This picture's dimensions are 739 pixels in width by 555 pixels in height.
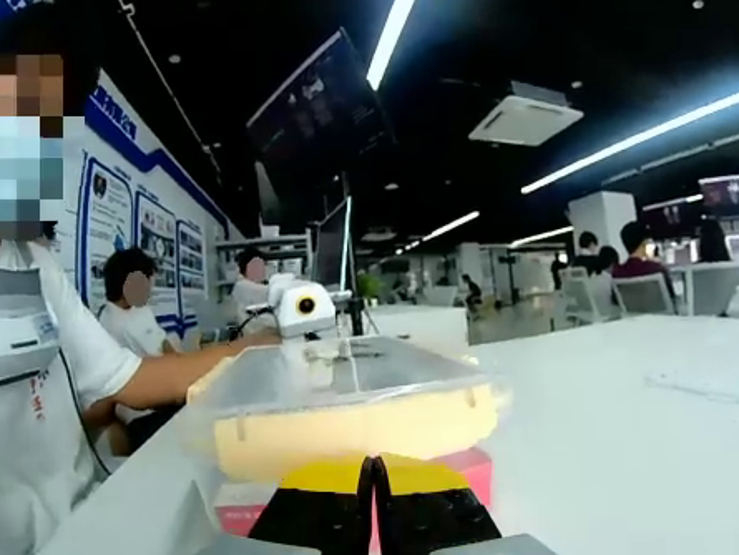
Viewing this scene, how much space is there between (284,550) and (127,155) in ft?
9.893

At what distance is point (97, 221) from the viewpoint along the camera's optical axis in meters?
1.789

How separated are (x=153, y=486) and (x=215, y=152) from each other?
14.389 ft

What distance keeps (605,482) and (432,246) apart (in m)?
5.220

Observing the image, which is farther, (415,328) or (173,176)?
(173,176)

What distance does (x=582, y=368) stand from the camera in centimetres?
45.3

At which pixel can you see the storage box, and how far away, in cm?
(357, 406), 13.2 cm

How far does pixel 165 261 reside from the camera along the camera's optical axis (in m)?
3.041

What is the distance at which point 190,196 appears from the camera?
3831mm

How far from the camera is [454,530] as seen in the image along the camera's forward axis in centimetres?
6.4

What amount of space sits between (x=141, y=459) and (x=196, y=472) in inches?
2.81

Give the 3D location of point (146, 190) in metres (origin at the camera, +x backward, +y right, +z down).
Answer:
(-2.598, -1.961, -0.804)

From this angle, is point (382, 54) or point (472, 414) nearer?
point (472, 414)

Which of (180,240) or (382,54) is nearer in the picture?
(382,54)

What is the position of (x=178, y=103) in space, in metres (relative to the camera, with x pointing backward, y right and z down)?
(-2.694, -1.799, -1.685)

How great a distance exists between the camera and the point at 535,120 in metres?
3.186

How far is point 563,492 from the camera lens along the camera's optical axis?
169 mm

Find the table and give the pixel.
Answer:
(701, 476)

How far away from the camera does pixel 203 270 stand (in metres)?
4.321
